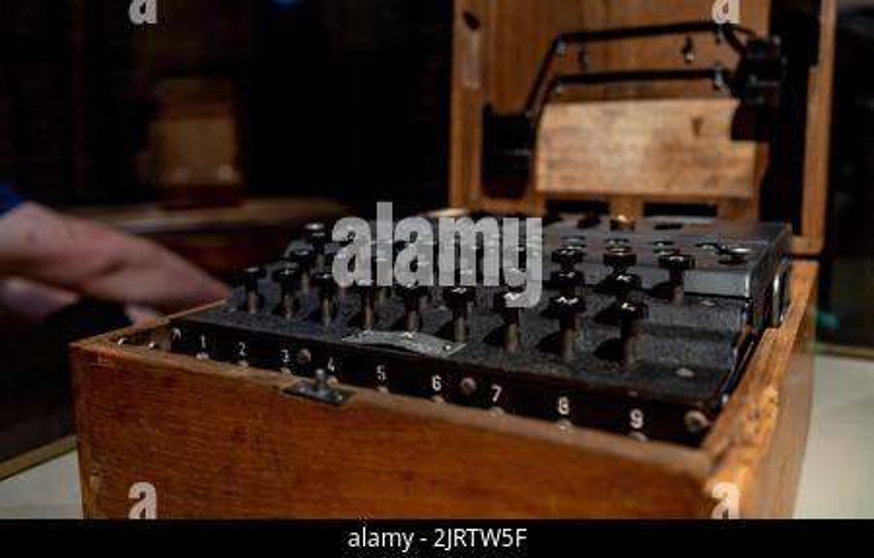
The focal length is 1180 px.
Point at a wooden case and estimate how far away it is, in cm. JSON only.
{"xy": [416, 444], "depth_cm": 45.0}
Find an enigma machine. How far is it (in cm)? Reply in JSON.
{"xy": [538, 356], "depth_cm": 49.2}
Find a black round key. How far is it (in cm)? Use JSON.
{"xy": [630, 329], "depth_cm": 47.6}
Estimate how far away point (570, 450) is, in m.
0.421
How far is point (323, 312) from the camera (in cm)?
55.3
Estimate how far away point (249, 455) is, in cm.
48.8
